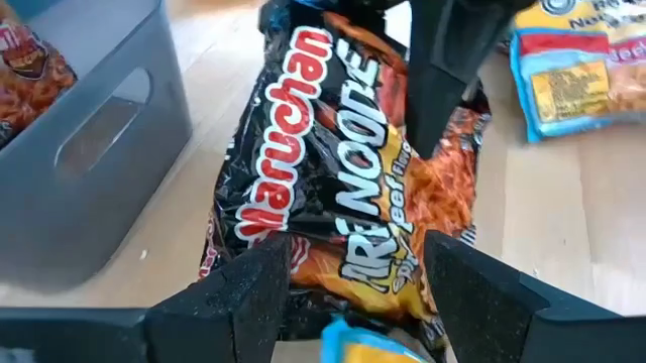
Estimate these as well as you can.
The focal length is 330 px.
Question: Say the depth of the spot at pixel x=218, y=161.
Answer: 19.9 centimetres

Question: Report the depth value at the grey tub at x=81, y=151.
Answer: 12.2 centimetres

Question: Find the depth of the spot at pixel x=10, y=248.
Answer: 11.2 centimetres

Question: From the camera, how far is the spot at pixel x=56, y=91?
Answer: 19.5 centimetres

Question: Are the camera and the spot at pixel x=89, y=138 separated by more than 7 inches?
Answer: no

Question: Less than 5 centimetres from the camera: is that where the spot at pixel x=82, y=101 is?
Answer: no

